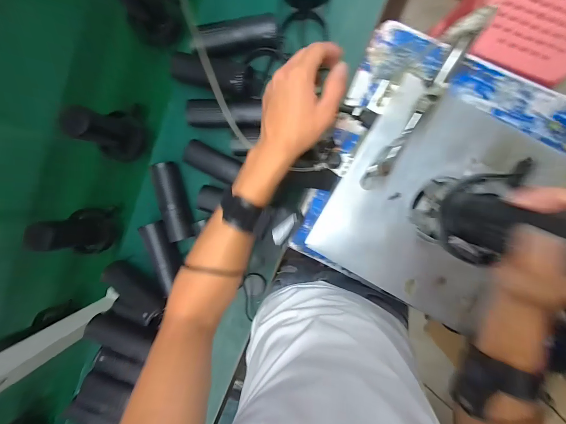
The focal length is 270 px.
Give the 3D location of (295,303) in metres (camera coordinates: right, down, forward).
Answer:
(0.021, 0.160, 0.466)

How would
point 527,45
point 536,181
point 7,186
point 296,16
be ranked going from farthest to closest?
point 7,186 > point 527,45 > point 296,16 > point 536,181

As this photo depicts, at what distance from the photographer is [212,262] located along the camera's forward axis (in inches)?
11.82

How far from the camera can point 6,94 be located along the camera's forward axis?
821mm

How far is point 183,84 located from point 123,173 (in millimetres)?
235

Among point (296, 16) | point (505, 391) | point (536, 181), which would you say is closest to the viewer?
point (505, 391)

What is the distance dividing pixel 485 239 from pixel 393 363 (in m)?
0.191

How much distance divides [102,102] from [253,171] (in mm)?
585

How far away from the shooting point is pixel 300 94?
0.270 metres

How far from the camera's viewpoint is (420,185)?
0.406 meters

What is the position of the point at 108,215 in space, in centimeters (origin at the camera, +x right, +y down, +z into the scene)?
(-37.8, 0.7, 58.1)

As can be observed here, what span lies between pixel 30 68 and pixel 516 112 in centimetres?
138.8

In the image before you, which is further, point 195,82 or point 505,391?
point 195,82

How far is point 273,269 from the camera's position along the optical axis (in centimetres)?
58.5

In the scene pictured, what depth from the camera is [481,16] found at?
303 millimetres

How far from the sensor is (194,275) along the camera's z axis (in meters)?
0.300

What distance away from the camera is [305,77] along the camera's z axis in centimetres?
27.0

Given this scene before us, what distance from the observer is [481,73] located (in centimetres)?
52.5

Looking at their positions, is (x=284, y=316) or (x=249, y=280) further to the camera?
(x=249, y=280)

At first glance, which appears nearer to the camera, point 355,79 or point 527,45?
point 355,79

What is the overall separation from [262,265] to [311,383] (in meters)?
0.320

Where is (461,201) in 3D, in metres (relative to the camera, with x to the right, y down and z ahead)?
(0.192, -0.012, 0.289)

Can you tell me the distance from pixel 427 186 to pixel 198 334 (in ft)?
1.233
